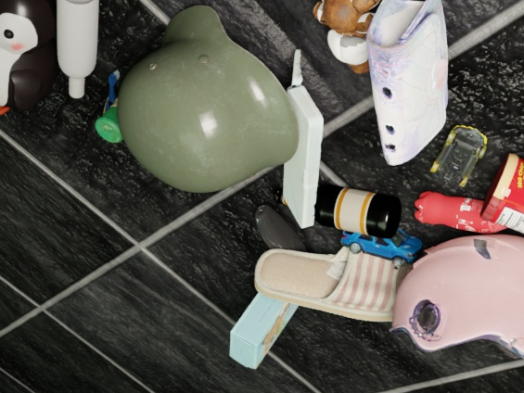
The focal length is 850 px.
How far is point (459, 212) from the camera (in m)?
1.083
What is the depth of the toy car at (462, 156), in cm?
104.1
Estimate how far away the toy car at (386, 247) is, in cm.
120.3
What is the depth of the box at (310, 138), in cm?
106.6
